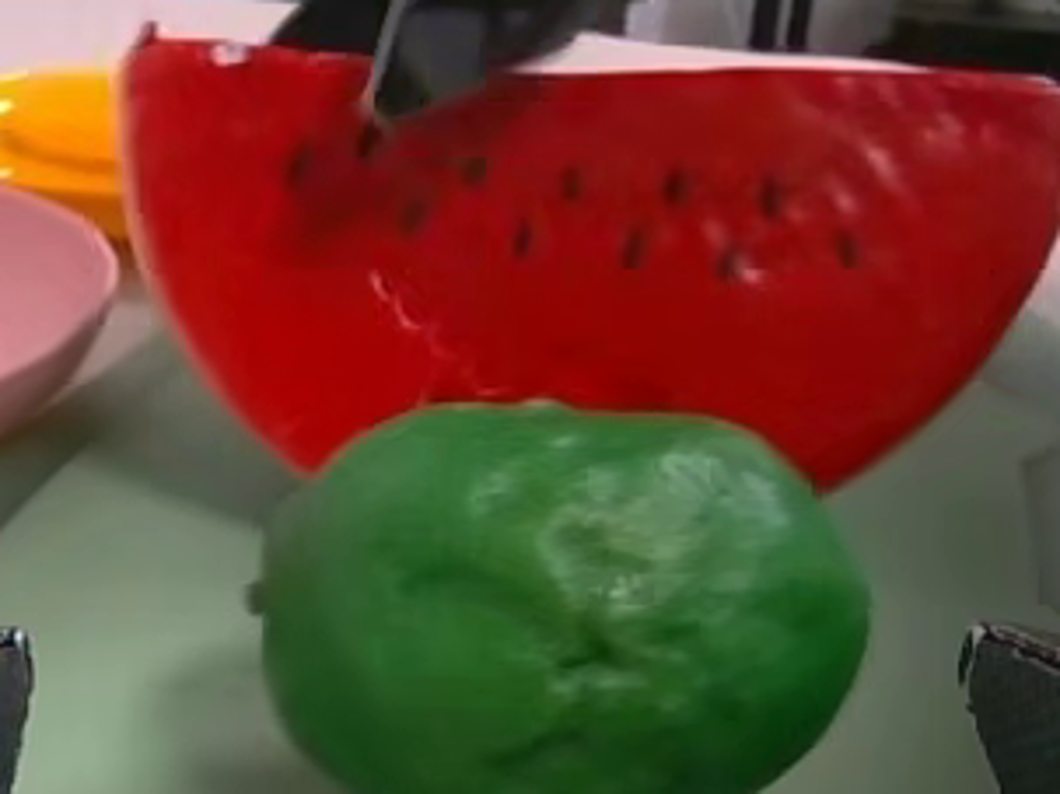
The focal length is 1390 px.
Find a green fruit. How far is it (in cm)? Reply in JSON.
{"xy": [564, 631], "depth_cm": 14.2}
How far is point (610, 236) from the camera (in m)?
0.219
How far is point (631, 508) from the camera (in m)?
0.146
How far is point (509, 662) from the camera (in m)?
0.142
